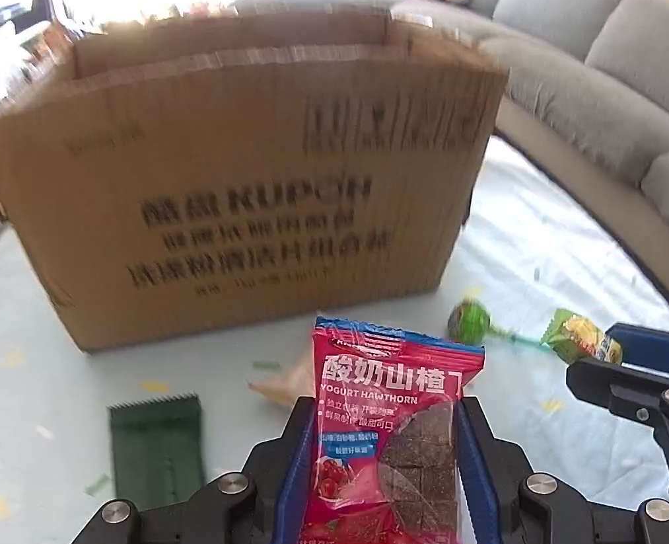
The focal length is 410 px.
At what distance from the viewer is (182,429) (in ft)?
0.576

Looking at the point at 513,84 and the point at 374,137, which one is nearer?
the point at 374,137

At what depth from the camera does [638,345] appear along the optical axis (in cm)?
13.7

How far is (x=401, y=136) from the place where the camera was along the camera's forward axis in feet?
0.545

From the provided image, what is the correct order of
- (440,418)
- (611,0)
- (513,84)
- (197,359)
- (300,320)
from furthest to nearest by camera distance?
(611,0) > (513,84) > (300,320) > (197,359) > (440,418)

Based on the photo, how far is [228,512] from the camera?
67 millimetres

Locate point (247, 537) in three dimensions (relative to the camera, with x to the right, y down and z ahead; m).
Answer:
(-0.018, 0.050, 0.064)

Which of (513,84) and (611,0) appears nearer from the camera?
(513,84)

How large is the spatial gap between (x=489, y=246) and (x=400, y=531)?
0.813ft

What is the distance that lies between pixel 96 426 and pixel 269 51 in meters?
0.252

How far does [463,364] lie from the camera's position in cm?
11.9

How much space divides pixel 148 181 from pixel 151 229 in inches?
0.94

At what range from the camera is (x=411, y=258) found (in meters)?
0.225

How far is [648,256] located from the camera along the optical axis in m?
0.715

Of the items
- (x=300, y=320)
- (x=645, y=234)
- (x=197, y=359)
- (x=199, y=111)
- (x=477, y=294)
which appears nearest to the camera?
(x=199, y=111)

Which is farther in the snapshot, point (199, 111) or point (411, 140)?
point (411, 140)

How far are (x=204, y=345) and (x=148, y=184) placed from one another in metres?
0.103

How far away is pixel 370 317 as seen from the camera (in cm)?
24.0

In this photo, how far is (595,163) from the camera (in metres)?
0.789

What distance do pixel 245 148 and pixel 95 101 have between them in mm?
63

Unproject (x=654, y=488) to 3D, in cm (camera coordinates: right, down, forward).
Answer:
(18.0, 12.2, 15.3)

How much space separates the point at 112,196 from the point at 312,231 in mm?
93

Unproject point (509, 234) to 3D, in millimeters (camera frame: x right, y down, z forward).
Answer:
(143, -33, 312)
